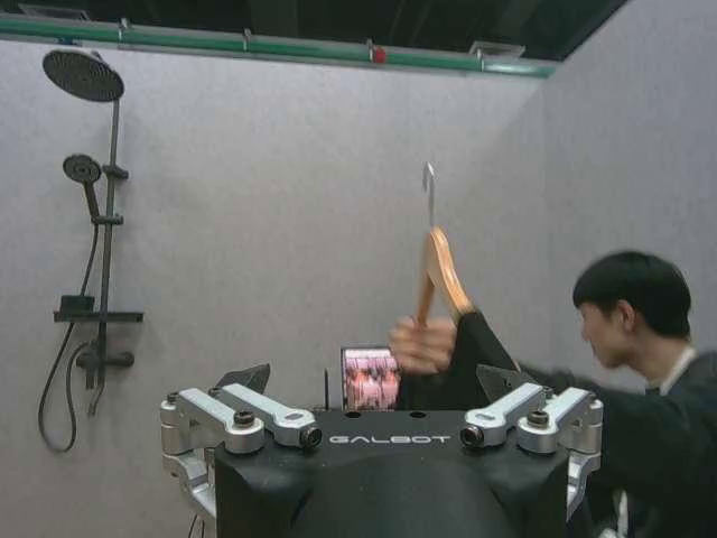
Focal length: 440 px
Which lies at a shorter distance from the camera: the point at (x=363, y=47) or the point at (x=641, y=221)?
the point at (x=641, y=221)
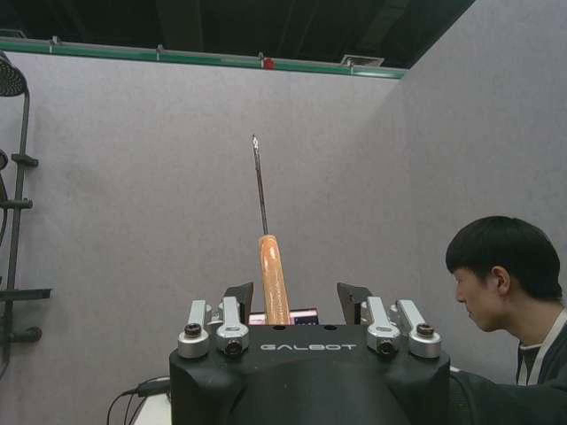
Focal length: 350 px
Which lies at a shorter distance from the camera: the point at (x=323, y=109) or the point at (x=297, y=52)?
the point at (x=323, y=109)
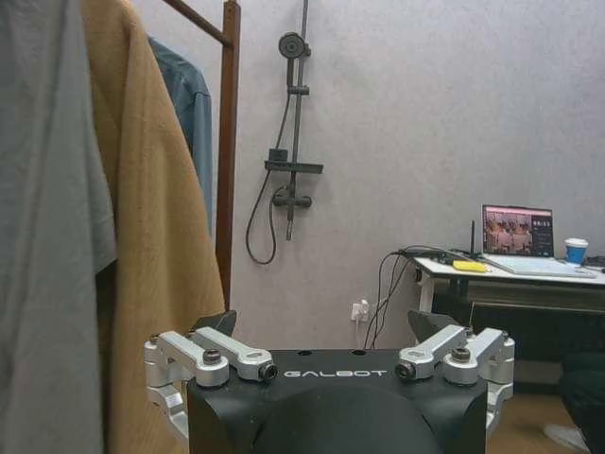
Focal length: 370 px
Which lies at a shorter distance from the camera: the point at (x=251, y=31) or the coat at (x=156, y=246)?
the coat at (x=156, y=246)
